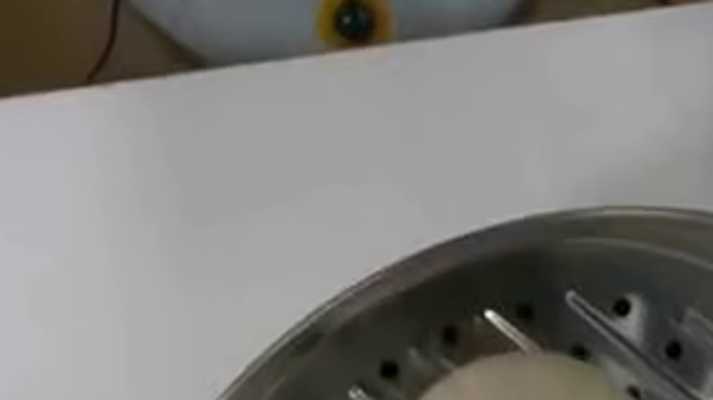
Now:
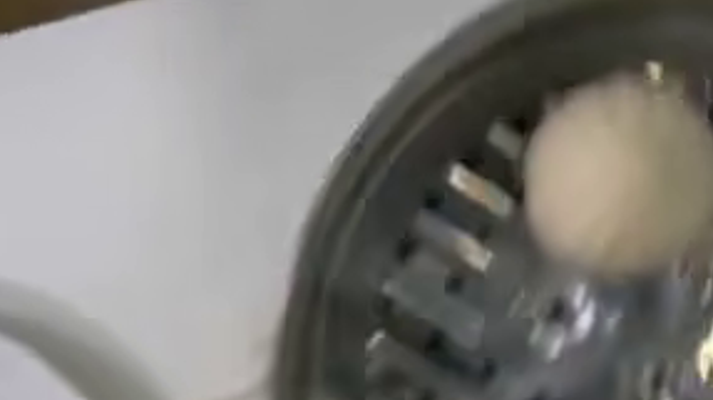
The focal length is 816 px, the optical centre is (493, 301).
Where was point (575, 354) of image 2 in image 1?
out of view
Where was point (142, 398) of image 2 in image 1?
out of view
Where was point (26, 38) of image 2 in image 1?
out of view
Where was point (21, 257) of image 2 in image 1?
out of view
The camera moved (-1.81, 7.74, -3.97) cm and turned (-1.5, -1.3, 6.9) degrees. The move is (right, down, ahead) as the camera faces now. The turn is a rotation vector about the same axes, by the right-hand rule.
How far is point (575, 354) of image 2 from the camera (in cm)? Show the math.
Match in image 1: out of view, so can't triangulate
Depth ~ 33.5 cm
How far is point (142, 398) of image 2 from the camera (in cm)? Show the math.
Match in image 1: out of view, so can't triangulate
Depth ~ 46.0 cm
